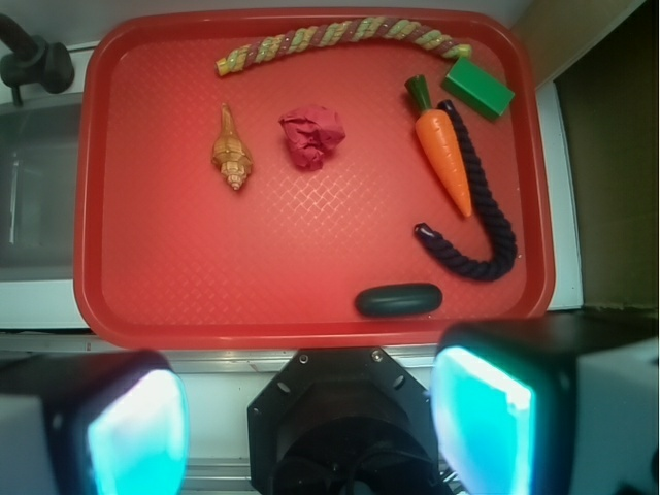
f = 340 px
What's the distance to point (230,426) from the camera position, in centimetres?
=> roughly 28.8 centimetres
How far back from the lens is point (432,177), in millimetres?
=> roughly 299 millimetres
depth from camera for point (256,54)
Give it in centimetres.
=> roughly 29.8 centimetres
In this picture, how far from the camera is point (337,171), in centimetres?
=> roughly 29.9 centimetres
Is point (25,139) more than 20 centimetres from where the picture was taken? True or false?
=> true
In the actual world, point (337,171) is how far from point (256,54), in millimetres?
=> roughly 130 millimetres
